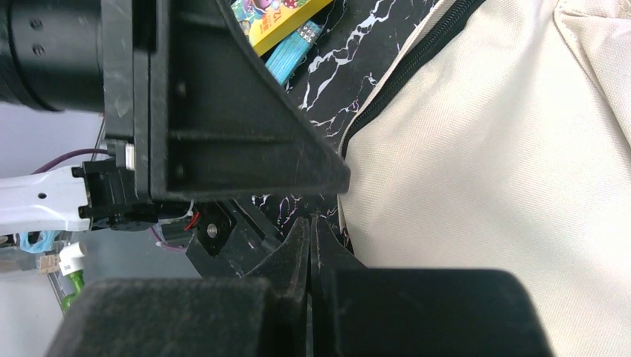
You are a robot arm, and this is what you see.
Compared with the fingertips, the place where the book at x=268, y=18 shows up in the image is higher.
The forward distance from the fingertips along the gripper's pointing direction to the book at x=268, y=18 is 11.5 in.
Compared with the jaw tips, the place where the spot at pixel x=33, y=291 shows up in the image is lower.
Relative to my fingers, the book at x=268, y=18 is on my left.
